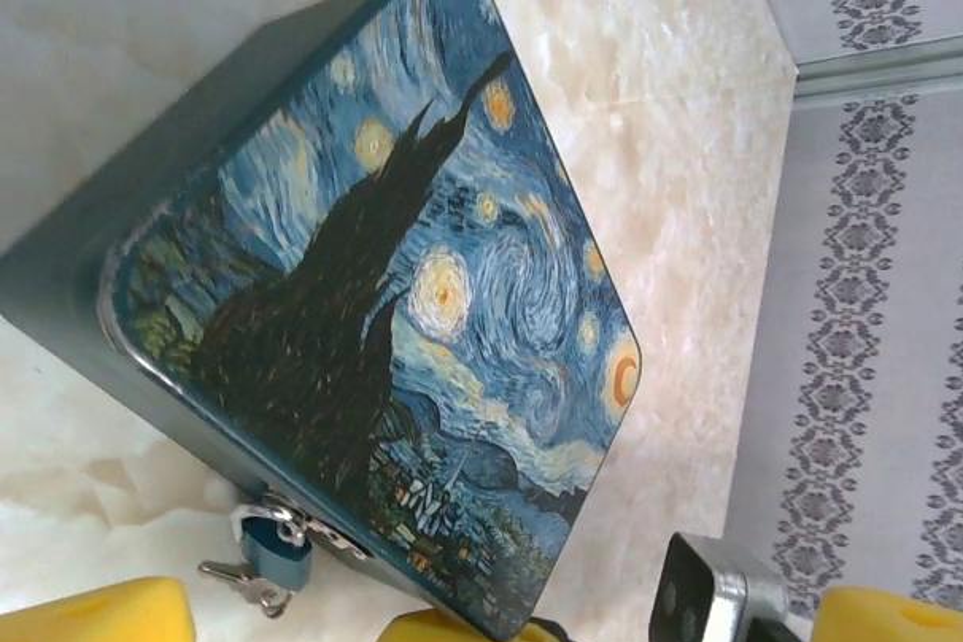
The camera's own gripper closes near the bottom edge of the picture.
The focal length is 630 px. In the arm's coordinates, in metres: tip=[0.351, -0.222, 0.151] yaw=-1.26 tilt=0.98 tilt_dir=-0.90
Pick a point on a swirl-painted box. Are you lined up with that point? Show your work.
Swirl-painted box: at (334, 274)
Where the gripper would land if lowered vertically: (106, 462)
Error right in the picture: about 0.019 m
Error up in the picture: about 0.052 m
Picture right, in the arm's axes = (cos(yaw), sin(yaw)) = (cos(-1.26), sin(-1.26)) = (0.306, -0.952)
Picture up, in the arm's axes = (-sin(yaw), cos(yaw)) = (0.952, 0.306)
Move = error right * picture right + error up * picture up = 0.019 * (0.306, -0.952) + 0.052 * (0.952, 0.306) = (0.055, -0.002) m
Goal = tip + move = (0.351, -0.222) + (0.055, -0.002) = (0.406, -0.224) m
Distance to move = sqrt(0.055^2 + (-0.002)^2) = 0.055 m
Lined up (within 0.02 m)? 0.055 >= 0.02, so no
